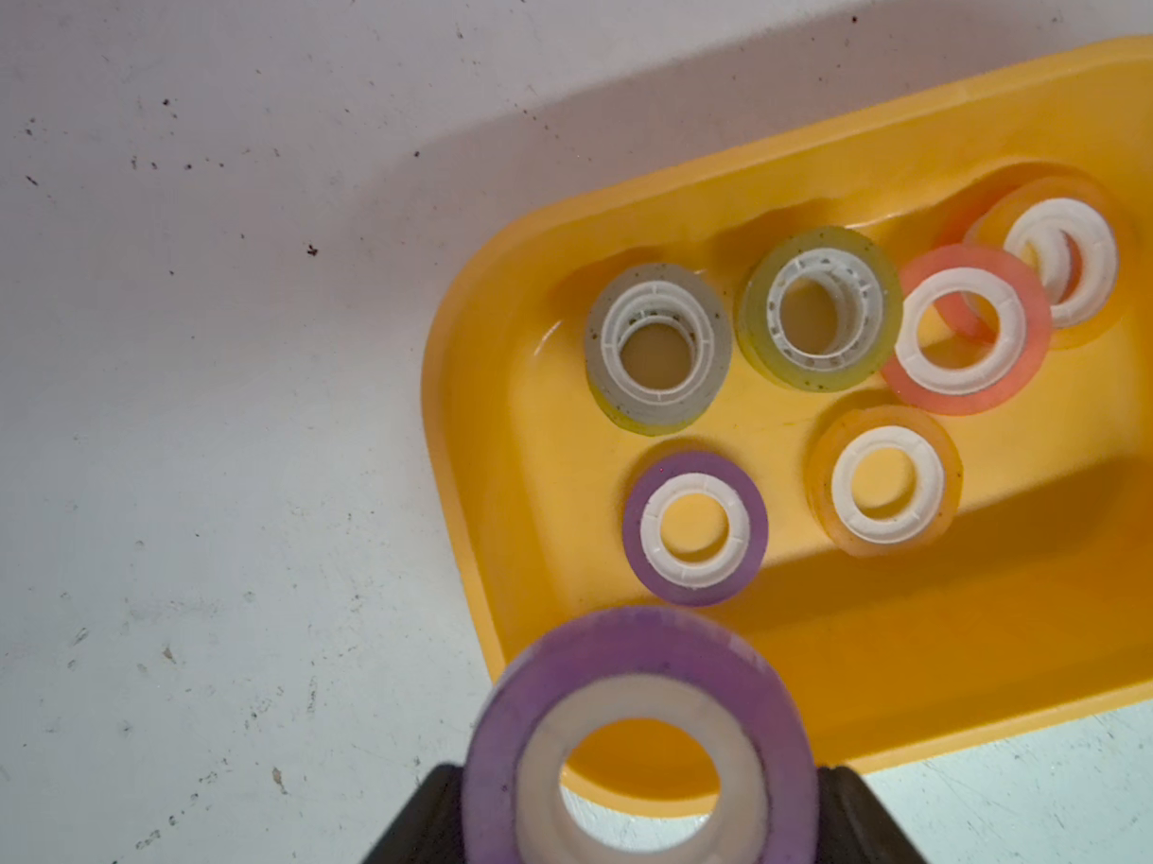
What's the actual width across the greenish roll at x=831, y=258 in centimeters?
4.9 cm.
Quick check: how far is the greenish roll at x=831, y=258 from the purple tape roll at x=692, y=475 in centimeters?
8.3 cm.
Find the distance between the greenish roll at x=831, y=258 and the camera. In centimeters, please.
20.1 cm.
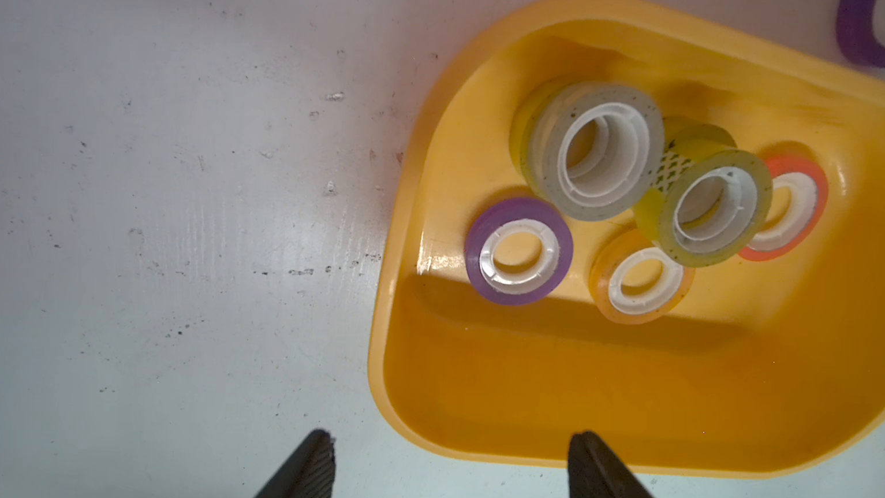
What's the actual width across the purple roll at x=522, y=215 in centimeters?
5.3 cm.
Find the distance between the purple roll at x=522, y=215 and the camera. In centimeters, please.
18.0 cm.
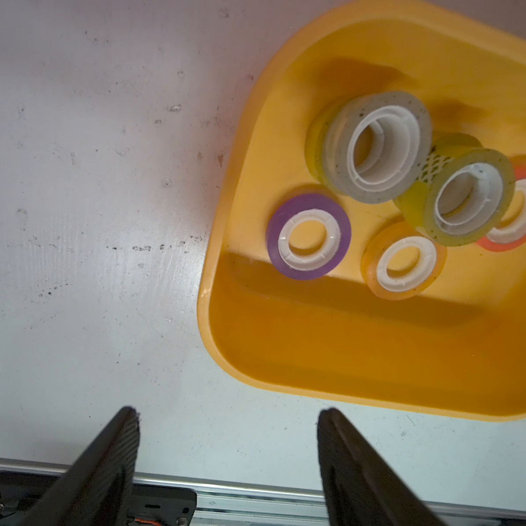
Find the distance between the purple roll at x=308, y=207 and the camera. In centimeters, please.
17.7 cm.
